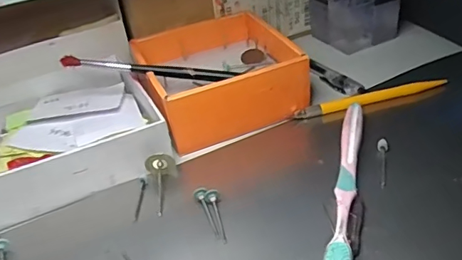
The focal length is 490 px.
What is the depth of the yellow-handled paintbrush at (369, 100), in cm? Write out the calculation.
Edges: (294, 115), (447, 80)
Physical span parallel to the image plane ≈ 13.0 cm
Apparent span = √((447 - 294)² + (115 - 80)²) = 157 px
Distance = focal length · physical span / apparent span = 490 · 13.0 / 157 = 40.6 cm
